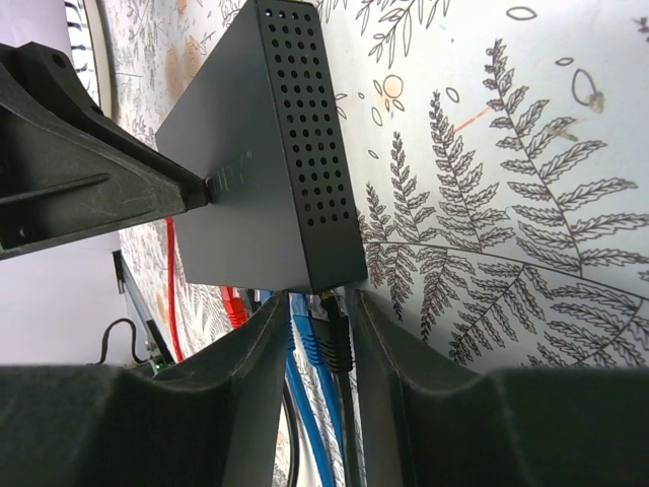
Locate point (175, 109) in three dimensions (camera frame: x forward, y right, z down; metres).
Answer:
(0.208, -0.078, -0.073)

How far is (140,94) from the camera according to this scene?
367mm

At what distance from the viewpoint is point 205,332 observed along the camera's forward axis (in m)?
0.346

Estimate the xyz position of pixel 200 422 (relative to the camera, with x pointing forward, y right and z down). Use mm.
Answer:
(49, -15, 22)

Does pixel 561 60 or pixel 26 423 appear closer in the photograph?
pixel 26 423

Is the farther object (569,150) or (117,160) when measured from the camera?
(117,160)

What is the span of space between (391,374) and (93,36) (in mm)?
491

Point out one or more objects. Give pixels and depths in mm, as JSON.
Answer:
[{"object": "black plug", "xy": [334, 329], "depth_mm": 149}, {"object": "switch", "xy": [244, 172], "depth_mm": 156}]

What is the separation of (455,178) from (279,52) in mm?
71

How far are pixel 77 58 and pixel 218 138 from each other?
522 mm

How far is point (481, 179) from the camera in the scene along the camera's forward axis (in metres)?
0.101

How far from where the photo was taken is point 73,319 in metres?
0.740

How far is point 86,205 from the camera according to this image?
174 millimetres

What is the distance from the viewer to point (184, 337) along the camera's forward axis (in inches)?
16.44

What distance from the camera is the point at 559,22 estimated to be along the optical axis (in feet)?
0.262

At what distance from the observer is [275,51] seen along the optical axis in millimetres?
129

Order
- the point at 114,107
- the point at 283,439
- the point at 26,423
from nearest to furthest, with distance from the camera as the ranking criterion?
the point at 26,423 → the point at 283,439 → the point at 114,107

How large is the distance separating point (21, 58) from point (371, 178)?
0.627ft
